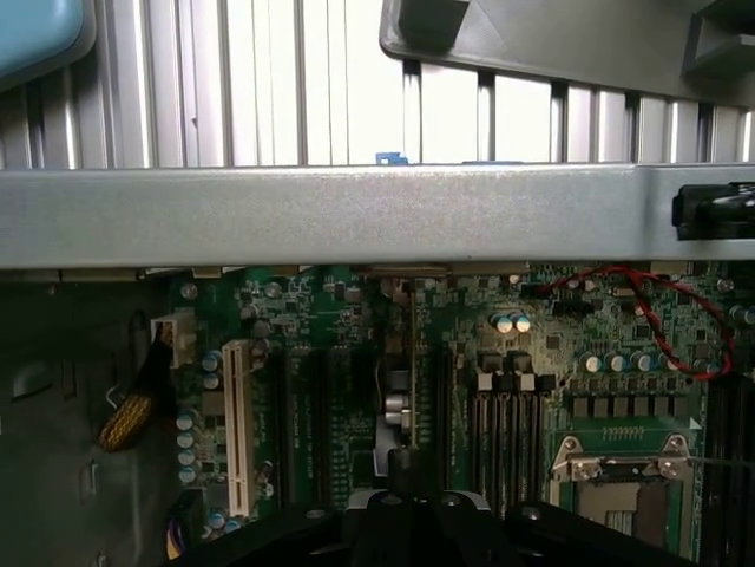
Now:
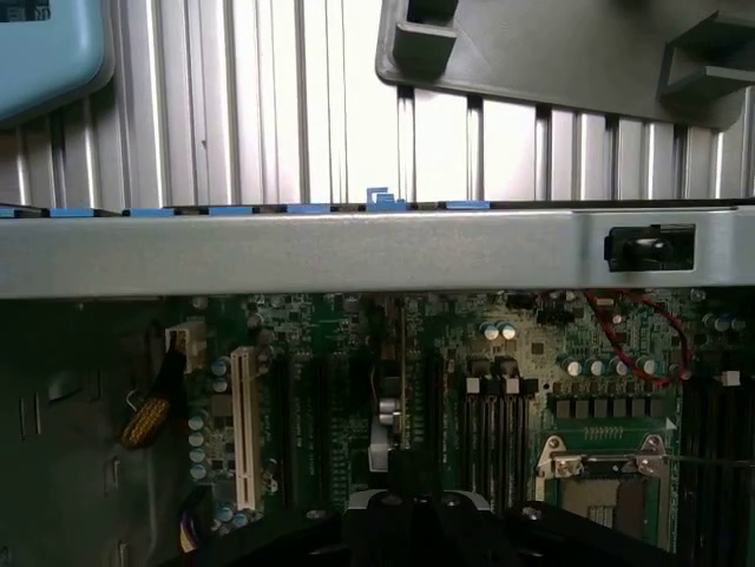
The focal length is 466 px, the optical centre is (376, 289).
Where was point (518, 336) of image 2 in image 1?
[532, 328]
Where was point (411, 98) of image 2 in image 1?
[417, 74]
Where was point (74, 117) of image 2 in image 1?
[54, 92]
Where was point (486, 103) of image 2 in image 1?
[498, 79]
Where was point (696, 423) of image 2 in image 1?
[722, 423]
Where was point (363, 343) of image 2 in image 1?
[366, 336]
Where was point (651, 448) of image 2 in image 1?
[674, 449]
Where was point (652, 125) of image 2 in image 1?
[676, 104]
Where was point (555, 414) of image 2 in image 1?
[571, 412]
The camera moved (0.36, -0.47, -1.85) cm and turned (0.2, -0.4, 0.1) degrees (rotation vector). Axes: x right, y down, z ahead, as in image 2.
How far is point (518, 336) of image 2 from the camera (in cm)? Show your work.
Same point in image 1: (532, 328)
Lens distortion: small
With the camera's turn undone = (532, 328) rotated by (-0.2, 0.4, -0.1) degrees = (536, 329)
Shift in x = 536 − 518 = 18 px
Pixels from centre = 536 − 376 = 160 px
Depth = (focal length × move right − pixels from centre × move ahead) / shift = (466 × 0.36 − 160 × (-1.85)) / 18 = (167.76 − (-296)) / 18 = 463.76 / 18 = 25.8 cm
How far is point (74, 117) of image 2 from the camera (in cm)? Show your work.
Same point in image 1: (54, 92)
Lens distortion: small
With the camera's turn undone = (54, 92) rotated by (-0.2, 0.4, -0.1) degrees = (59, 95)
Shift in y = 95 − 117 = -22 px
Pixels from centre = 95 − 289 = -194 px
Depth = (focal length × move down − pixels from centre × move ahead) / shift = (466 × (-0.47) − (-194) × (-1.85)) / (-22) = (-219.02 − 358.9) / (-22) = -577.92 / (-22) = 26.3 cm
